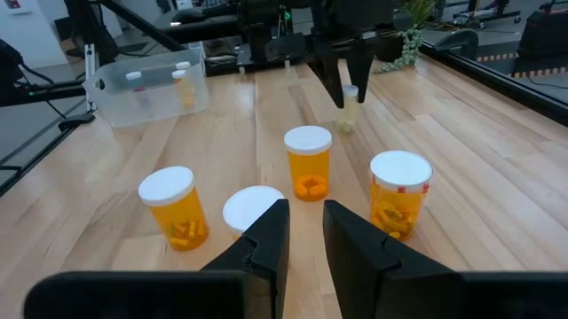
The gripper's remaining advance to be level with the round white cap @ column 401, row 169 is eleven centimetres.
With respect to the fingers, the round white cap @ column 401, row 169 is located on the right.
